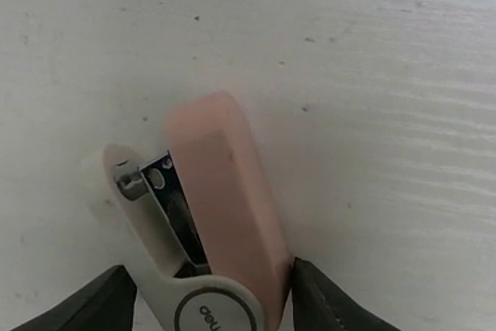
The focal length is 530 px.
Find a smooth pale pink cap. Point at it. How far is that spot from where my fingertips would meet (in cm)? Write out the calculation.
Where the fingertips would meet: pixel (212, 276), depth ~ 14.9 cm
Smooth pale pink cap: pixel (211, 145), depth ~ 12.2 cm
Forward = object depth - fingertip depth = 12.2 - 14.9 = -2.7 cm
Right of the fingertips ~ 0.1 cm
Down from the fingertips ~ -3.3 cm
Total distance = sqrt(forward**2 + right**2 + down**2) = sqrt((-2.7)**2 + 0.1**2 + (-3.3)**2) = 4.3 cm
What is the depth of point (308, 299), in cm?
11.8
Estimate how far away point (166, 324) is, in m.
0.135
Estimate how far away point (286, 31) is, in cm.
13.5
